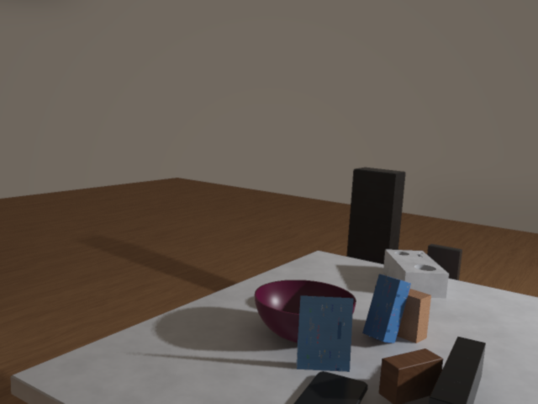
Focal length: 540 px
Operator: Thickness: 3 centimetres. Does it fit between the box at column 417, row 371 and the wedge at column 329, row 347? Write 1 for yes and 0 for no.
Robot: 1
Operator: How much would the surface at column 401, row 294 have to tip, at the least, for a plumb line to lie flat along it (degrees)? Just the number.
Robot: 1
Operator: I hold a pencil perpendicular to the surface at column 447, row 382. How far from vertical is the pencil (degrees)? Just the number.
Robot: 0
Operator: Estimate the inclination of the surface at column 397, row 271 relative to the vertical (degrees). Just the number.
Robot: 1
